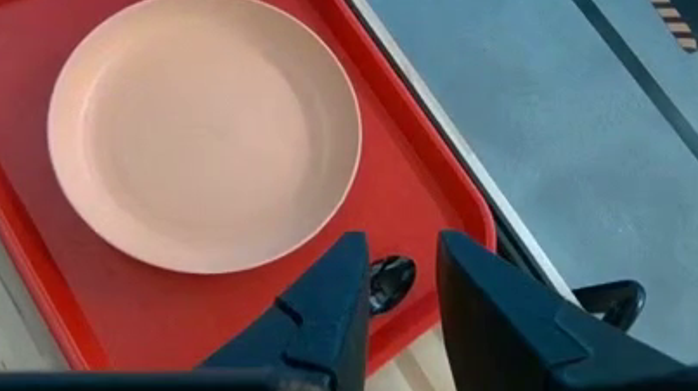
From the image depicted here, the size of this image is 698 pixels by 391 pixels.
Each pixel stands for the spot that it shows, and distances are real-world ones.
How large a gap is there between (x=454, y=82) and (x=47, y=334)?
1.36 m

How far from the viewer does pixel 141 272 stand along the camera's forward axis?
45.1 centimetres

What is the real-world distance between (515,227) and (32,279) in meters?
0.41

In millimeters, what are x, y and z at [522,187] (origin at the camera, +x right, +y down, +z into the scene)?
(481, -23, 1555)

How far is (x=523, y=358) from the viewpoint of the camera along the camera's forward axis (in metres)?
0.07

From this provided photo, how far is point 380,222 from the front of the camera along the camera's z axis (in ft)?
1.69

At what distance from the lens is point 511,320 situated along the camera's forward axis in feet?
0.23

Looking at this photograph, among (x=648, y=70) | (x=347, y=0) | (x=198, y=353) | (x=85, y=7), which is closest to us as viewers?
(x=198, y=353)

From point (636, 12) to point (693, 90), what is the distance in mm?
325

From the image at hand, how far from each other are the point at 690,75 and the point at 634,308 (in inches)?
66.71

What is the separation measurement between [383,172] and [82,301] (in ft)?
0.90

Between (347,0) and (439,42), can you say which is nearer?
(347,0)

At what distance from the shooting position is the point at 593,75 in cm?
174.5

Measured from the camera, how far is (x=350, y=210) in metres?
0.51

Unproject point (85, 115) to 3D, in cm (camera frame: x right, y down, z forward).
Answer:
(-21.7, -6.7, 46.1)

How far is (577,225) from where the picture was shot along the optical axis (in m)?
1.57

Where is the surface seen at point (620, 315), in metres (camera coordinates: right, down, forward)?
(0.244, 0.107, 0.506)

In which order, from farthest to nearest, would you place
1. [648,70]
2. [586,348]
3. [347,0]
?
[648,70], [347,0], [586,348]

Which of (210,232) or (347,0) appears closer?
(210,232)

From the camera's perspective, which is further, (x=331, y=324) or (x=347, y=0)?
(x=347, y=0)

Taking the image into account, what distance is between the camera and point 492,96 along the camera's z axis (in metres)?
1.62

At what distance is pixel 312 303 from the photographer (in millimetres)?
74

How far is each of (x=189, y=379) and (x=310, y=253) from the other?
456 millimetres
